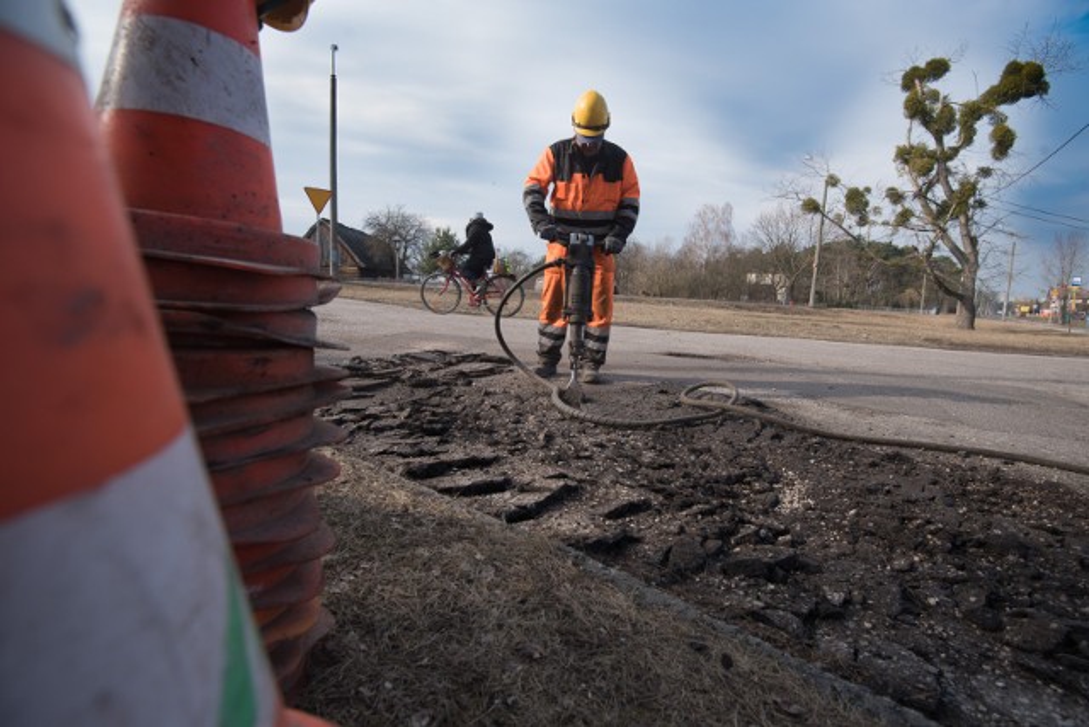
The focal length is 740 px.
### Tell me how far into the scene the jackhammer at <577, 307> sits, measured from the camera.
Roughly 479 centimeters from the viewpoint.

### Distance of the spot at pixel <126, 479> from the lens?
It's about 190 centimeters away.

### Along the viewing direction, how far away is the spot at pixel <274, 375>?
Maybe 234 centimeters.

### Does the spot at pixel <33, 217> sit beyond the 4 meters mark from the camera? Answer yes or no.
no

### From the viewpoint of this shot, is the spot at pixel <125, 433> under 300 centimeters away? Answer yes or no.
yes

